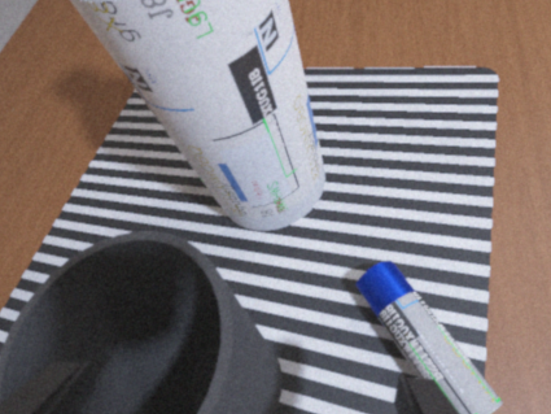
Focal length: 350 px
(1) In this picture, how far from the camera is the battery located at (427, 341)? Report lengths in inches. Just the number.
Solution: 5.3
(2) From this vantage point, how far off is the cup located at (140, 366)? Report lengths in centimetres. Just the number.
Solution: 13.9
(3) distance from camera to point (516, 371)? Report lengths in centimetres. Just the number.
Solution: 13.8
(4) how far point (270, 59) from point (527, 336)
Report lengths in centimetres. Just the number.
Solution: 15.5
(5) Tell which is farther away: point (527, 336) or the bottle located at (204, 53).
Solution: point (527, 336)
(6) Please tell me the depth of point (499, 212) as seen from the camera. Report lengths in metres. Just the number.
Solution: 0.178
